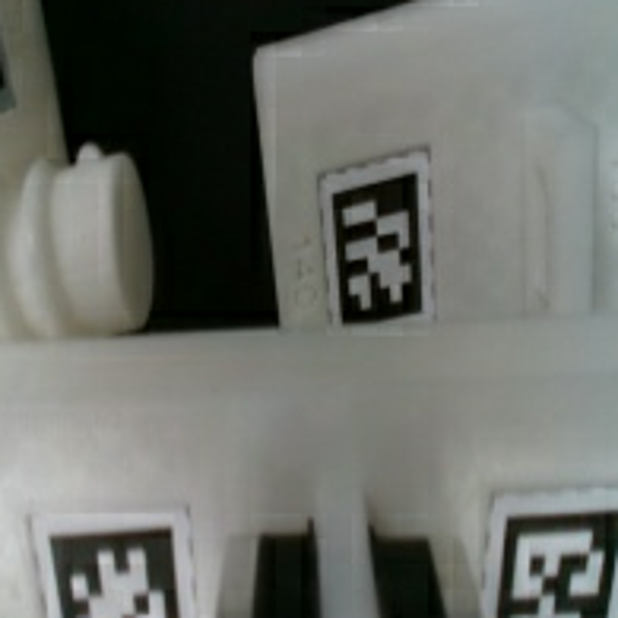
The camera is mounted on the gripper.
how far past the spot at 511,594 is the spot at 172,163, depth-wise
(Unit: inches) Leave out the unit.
1.9
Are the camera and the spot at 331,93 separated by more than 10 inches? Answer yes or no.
no
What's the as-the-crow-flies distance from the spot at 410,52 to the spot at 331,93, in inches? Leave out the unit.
0.7
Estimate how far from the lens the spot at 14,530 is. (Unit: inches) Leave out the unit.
3.1
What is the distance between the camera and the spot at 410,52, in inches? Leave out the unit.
4.4
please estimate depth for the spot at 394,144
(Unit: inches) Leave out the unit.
4.5
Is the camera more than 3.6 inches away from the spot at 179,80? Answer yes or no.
yes
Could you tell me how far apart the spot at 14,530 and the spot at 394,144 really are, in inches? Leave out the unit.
3.4
